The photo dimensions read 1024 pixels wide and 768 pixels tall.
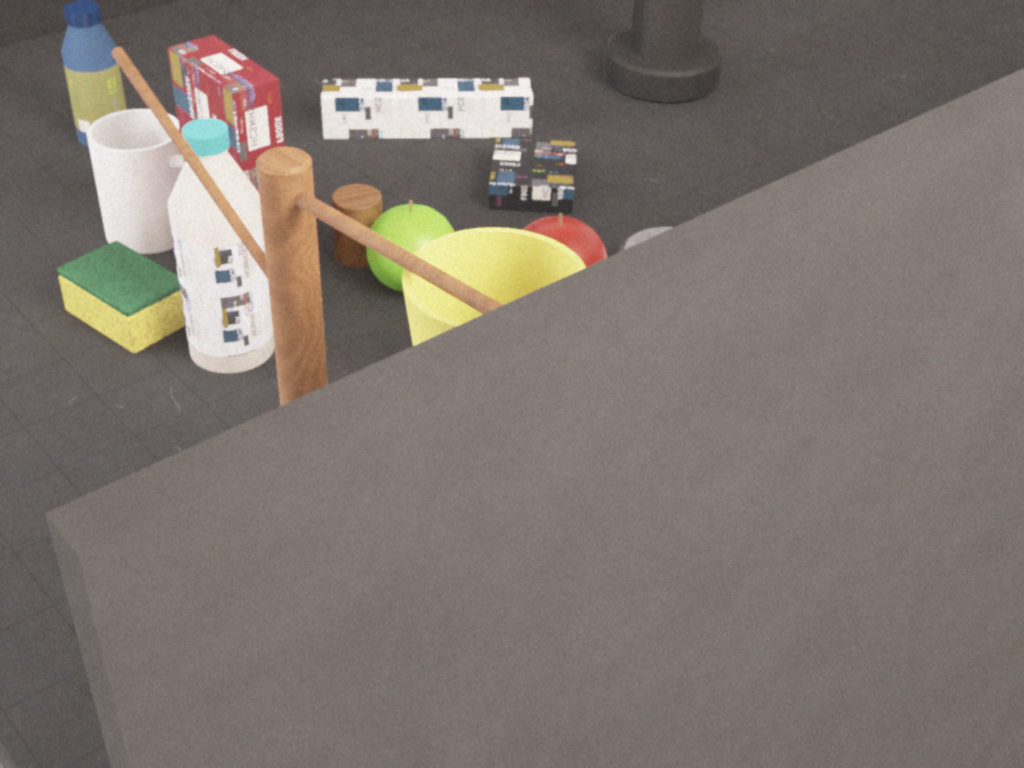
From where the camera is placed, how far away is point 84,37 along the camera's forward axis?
46.88 inches

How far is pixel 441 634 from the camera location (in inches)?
19.15

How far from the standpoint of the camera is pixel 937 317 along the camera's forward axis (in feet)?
2.07

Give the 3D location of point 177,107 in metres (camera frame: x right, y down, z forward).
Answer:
(-0.253, -0.209, 1.012)

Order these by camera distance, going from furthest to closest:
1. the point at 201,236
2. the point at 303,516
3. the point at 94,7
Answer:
the point at 94,7 > the point at 201,236 > the point at 303,516

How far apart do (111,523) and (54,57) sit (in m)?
1.16

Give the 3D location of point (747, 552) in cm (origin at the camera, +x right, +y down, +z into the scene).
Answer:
(10.9, 7.8, 62.2)

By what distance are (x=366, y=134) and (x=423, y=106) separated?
0.202 feet

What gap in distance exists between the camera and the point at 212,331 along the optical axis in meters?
0.97

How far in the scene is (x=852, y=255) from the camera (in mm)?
546

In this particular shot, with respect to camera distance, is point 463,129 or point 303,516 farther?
point 463,129

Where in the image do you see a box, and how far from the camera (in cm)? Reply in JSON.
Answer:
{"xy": [533, 176], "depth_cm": 117.7}

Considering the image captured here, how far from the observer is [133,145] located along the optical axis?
1.12m

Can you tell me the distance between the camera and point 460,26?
1.49 m

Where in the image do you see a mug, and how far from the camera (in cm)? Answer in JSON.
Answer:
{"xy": [135, 178], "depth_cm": 106.8}

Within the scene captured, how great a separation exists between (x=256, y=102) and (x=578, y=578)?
21.29 inches

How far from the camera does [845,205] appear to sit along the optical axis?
1.714 ft

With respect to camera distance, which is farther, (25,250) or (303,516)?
(25,250)

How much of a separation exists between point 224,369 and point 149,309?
2.88 inches
